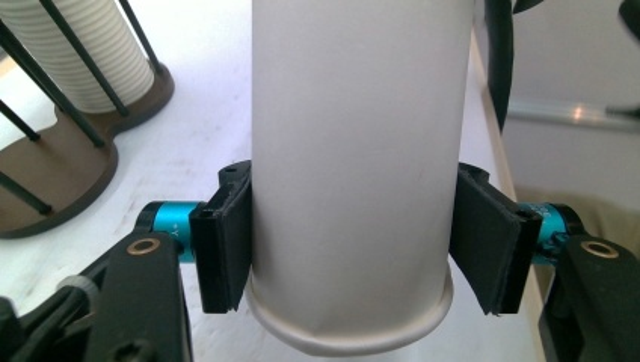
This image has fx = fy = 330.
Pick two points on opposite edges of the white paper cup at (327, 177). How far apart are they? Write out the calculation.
Real span ~ 5.2 cm
Edges: (252, 177), (456, 179)
Span in pixels = sqrt((456 - 252)**2 + (179 - 177)**2) = 204 px
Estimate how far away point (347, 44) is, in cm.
6.7
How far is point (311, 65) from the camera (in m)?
0.069
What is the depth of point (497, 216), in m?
0.078
